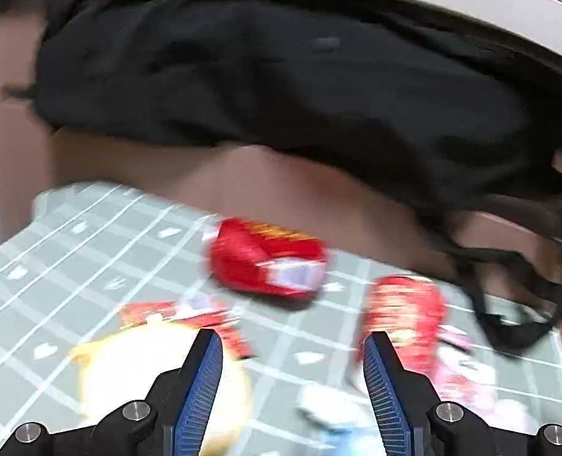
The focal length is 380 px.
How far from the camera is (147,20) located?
1.151 ft

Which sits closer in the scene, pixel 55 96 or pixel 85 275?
pixel 85 275

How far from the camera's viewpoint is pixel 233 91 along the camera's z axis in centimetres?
37.4

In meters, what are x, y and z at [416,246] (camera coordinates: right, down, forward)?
(0.150, 0.019, 0.398)

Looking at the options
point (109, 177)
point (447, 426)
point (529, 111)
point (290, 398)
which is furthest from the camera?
point (109, 177)

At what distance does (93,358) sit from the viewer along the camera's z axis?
213 mm

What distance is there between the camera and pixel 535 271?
36.2cm

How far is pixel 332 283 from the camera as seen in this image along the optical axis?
1.224 ft

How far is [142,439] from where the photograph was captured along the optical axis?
0.067 metres

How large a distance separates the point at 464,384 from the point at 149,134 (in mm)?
398

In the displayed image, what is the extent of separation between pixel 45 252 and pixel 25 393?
0.176 m

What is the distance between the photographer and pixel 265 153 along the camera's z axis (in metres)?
0.407

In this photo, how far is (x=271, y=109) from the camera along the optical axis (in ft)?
1.199

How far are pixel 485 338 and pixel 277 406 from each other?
22.5 cm

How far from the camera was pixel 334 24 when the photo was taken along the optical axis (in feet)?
1.032

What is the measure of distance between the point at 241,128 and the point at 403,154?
17.6cm

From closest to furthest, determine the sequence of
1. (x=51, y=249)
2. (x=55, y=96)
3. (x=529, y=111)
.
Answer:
(x=529, y=111)
(x=51, y=249)
(x=55, y=96)

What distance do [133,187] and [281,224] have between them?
0.211m

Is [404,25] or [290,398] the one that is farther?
[404,25]

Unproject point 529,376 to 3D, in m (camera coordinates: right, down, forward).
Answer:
(0.241, 0.143, 0.285)

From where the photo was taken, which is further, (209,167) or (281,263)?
(209,167)

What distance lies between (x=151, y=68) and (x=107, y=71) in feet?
0.193

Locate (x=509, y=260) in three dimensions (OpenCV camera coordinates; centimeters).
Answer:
(25.7, 3.4, 36.5)
